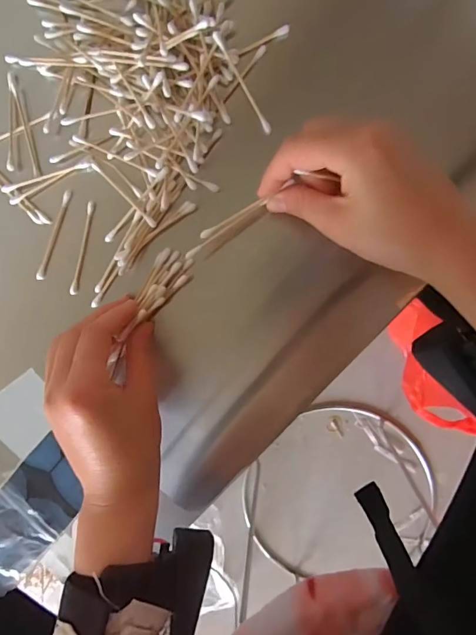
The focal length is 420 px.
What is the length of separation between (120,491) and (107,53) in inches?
11.61

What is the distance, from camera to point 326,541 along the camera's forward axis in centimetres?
79.8

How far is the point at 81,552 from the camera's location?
0.864ft

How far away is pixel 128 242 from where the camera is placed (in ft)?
1.017

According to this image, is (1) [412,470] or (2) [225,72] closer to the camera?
(2) [225,72]

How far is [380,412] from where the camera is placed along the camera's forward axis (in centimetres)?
77.3

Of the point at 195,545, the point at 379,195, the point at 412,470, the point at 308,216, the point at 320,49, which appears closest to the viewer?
the point at 379,195

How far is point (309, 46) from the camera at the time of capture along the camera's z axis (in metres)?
0.436

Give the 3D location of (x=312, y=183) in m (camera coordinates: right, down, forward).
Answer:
(0.047, -0.084, 0.265)

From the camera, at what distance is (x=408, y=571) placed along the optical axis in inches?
13.10

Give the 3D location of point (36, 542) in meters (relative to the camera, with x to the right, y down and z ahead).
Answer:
(-0.169, 0.189, 0.353)

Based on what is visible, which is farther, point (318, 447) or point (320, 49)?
point (318, 447)

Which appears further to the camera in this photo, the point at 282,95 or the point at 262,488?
the point at 262,488

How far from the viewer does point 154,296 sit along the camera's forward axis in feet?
1.004

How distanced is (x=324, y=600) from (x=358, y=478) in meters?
0.445

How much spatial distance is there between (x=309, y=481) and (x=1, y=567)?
22.09 inches

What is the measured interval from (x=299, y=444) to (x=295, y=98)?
23.29 inches

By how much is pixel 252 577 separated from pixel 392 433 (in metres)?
0.376

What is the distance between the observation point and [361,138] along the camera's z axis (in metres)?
0.213

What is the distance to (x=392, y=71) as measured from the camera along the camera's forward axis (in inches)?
16.47

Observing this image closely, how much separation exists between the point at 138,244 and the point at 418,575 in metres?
0.332

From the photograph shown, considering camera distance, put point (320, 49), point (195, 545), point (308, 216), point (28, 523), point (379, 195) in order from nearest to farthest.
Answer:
point (379, 195), point (308, 216), point (195, 545), point (28, 523), point (320, 49)

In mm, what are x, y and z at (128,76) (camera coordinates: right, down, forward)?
(-77, -170, 298)
